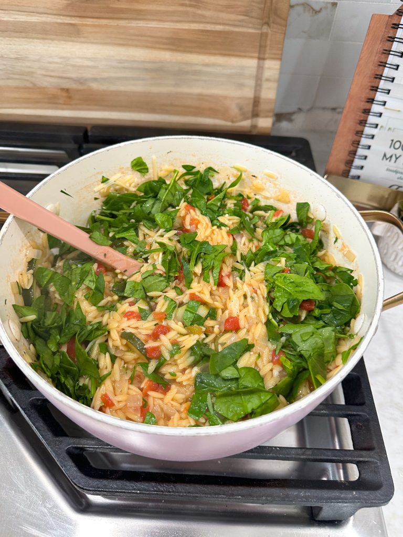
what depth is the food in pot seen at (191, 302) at Approximately 18.0 in
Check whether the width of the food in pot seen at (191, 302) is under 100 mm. No
